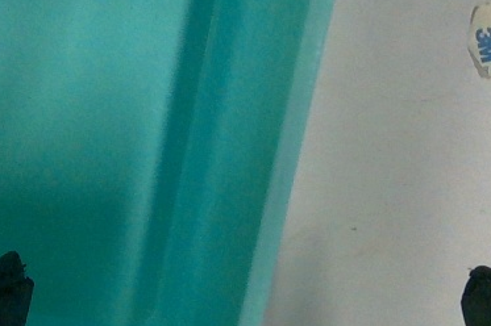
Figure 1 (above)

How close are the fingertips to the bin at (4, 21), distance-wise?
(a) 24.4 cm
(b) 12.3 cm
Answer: (b) 12.3 cm
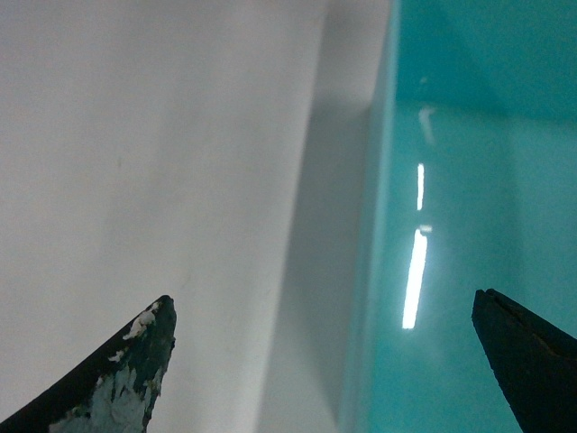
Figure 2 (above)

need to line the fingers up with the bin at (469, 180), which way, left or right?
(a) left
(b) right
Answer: (b) right
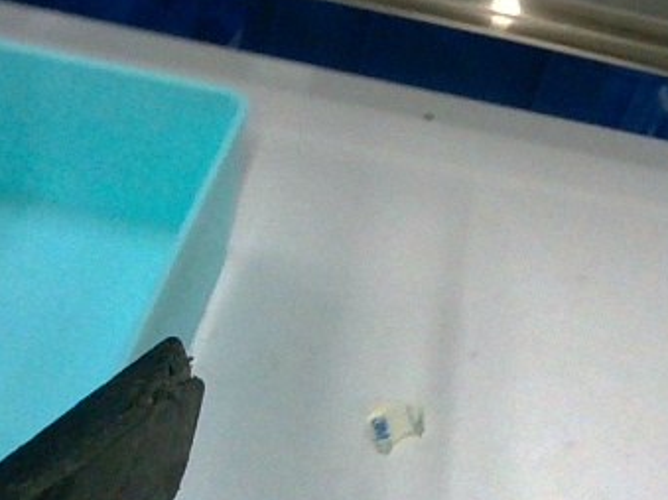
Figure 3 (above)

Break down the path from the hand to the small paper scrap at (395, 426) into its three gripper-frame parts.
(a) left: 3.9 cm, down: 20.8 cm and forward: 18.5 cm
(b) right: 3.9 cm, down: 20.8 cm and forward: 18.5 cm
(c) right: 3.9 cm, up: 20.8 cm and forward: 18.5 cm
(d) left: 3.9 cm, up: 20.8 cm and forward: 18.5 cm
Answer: (a) left: 3.9 cm, down: 20.8 cm and forward: 18.5 cm
